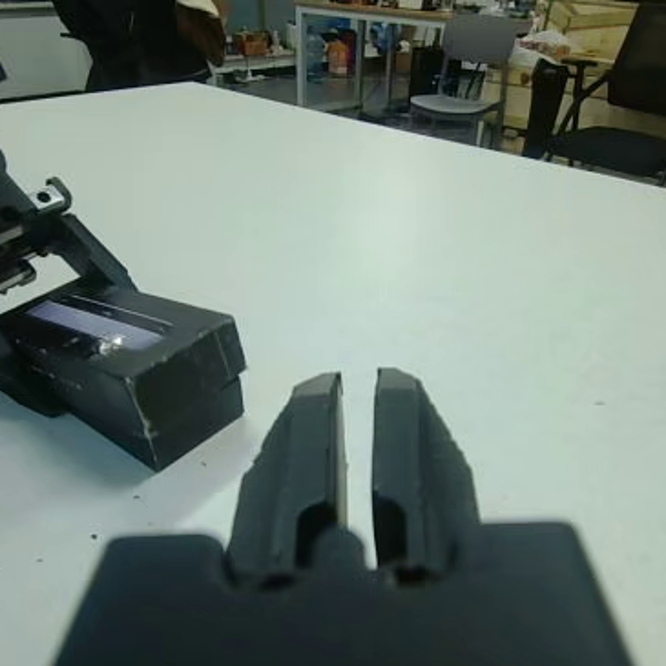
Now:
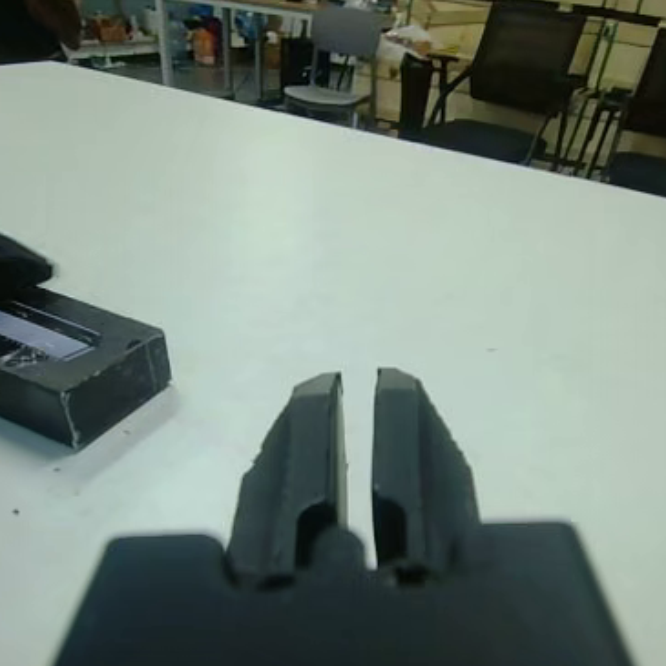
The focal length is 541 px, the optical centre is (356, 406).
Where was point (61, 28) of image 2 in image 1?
[207, 45]
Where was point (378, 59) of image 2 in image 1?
[510, 65]
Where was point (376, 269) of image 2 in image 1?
[476, 301]
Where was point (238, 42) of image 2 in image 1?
[371, 53]
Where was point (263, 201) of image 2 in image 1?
[369, 224]
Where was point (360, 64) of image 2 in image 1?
[491, 71]
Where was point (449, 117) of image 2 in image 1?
[582, 124]
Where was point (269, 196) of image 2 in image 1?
[375, 218]
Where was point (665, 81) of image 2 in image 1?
out of view
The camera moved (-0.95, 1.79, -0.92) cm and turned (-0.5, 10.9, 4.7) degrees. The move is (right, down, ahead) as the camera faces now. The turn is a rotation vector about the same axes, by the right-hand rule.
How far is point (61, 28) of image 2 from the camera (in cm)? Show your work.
In image 1: (207, 45)
Lens distortion: small
Without the rotation = (207, 45) rotated by (0.5, -10.9, -4.7) degrees = (54, 27)
Disparity in x = 54 - 61 = -7 px, too small to triangulate
Depth by eye ~ 180.2 cm
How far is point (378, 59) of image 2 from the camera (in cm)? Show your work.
In image 1: (510, 65)
Lens distortion: small
Without the rotation = (510, 65) rotated by (0.5, -10.9, -4.7) degrees = (376, 62)
Disparity in y = 62 - 59 = 3 px, too small to triangulate
Depth by eye ~ 240.4 cm
